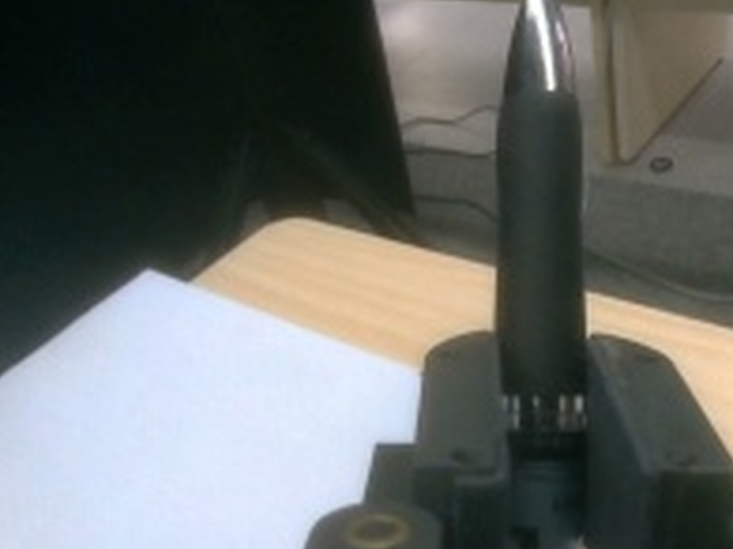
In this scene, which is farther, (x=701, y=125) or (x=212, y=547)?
(x=701, y=125)

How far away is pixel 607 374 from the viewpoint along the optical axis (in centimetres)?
8.5

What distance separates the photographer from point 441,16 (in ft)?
8.787

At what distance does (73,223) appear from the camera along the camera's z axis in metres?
1.217

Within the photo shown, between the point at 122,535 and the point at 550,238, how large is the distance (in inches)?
11.09

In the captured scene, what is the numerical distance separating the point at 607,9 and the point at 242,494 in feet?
4.824

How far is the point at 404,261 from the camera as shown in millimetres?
464

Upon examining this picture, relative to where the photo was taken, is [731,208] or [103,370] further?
[731,208]

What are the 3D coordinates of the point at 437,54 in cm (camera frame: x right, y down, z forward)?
(21.5, -63.3, 242.3)

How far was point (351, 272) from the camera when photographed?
0.467 metres

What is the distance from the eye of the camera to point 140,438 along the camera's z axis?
0.365 metres

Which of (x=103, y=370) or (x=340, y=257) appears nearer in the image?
(x=103, y=370)

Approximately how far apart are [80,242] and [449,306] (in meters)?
0.923

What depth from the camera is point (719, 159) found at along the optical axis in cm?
167.0

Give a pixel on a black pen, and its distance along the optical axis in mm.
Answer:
(543, 197), 86 mm

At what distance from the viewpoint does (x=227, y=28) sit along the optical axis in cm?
137.0

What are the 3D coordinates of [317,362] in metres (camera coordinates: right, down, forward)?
(-0.021, 0.041, 0.378)

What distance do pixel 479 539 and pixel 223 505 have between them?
0.268 m
